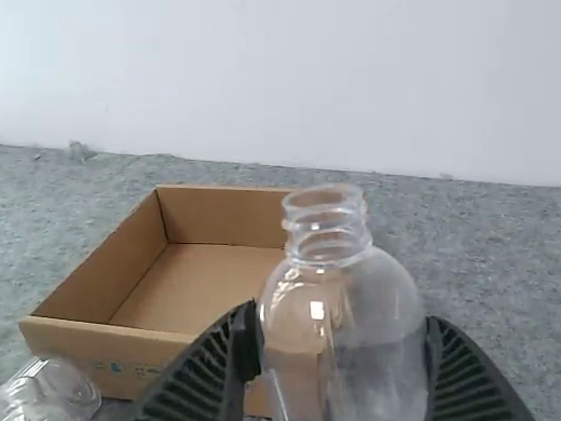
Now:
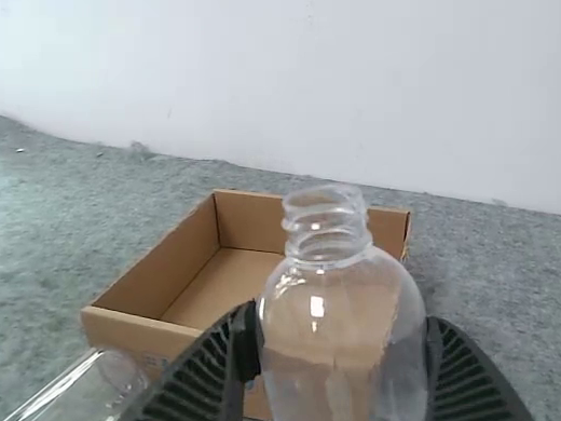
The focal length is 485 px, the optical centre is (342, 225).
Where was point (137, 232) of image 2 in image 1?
[81, 235]
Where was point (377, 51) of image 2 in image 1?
[313, 32]
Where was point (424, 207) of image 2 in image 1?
[373, 186]
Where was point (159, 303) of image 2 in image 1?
[105, 307]
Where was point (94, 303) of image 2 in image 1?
[33, 313]
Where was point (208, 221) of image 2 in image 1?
[153, 218]
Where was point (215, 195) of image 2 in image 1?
[157, 191]
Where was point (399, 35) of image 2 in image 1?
[334, 14]
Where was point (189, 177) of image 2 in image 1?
[133, 174]
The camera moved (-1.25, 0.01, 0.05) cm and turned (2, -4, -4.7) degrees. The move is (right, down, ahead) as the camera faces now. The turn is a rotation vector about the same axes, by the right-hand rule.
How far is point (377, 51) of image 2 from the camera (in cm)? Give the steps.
Same point in image 1: (313, 32)
Lens distortion: small
Corrected for the turn = (313, 32) rotated by (-2, 4, 4.7) degrees = (362, 51)
Parallax in x = 362 - 377 = -15 px
Pixels from centre = 362 - 342 = 20 px
Depth = (focal length · move right - pixels from centre · move ahead) / parallax = (485 · (-1.25) - 20 · 0.05) / (-15) = (-606.25 - 1) / (-15) = -607.25 / (-15) = 40.5 cm
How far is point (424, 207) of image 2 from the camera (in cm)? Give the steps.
Same point in image 1: (373, 186)
Lens distortion: small
Corrected for the turn = (373, 186) rotated by (-2, 4, 4.7) degrees = (409, 207)
Parallax in x = 409 - 424 = -15 px
Pixels from centre = 409 - 342 = 67 px
Depth = (focal length · move right - pixels from centre · move ahead) / parallax = (485 · (-1.25) - 67 · 0.05) / (-15) = (-606.25 - 3.35) / (-15) = -609.6 / (-15) = 40.6 cm
